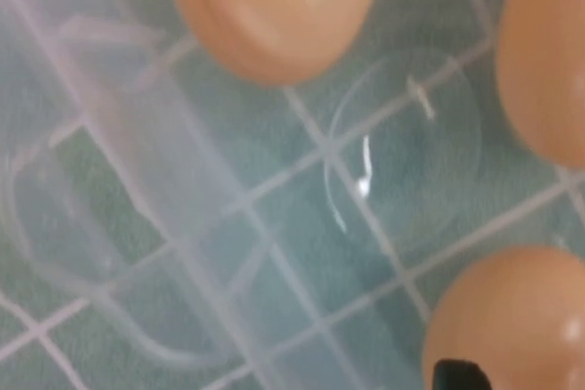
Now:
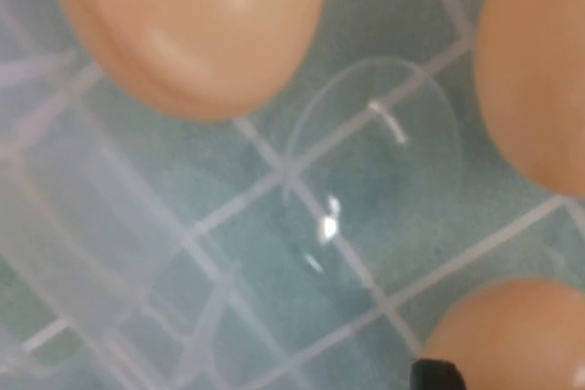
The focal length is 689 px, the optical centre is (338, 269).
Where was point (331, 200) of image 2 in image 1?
[364, 177]
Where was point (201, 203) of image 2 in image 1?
[252, 172]
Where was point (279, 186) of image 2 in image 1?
[322, 162]
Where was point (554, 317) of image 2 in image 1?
[556, 270]
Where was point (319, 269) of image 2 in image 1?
[348, 240]
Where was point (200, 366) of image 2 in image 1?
[237, 321]
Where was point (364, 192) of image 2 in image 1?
[393, 170]
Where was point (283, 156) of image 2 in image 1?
[326, 135]
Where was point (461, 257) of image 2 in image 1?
[474, 233]
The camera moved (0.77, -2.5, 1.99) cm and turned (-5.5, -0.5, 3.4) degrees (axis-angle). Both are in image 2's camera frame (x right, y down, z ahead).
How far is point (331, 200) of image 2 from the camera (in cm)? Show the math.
Match in image 1: (364, 177)
Lens distortion: small
Corrected for the turn = (364, 177) rotated by (5.5, 0.5, -3.4) degrees = (363, 107)
Parallax in y = 107 − 200 = -93 px
Pixels from centre = 107 − 269 = -162 px
Depth = (focal length × move down − pixels from centre × move ahead) ÷ parallax = (689 × (-2.5) − (-162) × 1.99) ÷ (-93) = (-1722.5 − (-322.38)) ÷ (-93) = -1400.12 ÷ (-93) = 15.1 cm
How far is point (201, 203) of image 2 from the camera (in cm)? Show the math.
Match in image 1: (252, 172)
Lens distortion: small
Corrected for the turn = (252, 172) rotated by (5.5, 0.5, -3.4) degrees = (249, 109)
Parallax in y = 109 − 203 = -94 px
Pixels from centre = 109 − 269 = -160 px
Depth = (focal length × move down − pixels from centre × move ahead) ÷ parallax = (689 × (-2.5) − (-160) × 1.99) ÷ (-94) = (-1722.5 − (-318.4)) ÷ (-94) = -1404.1 ÷ (-94) = 14.9 cm
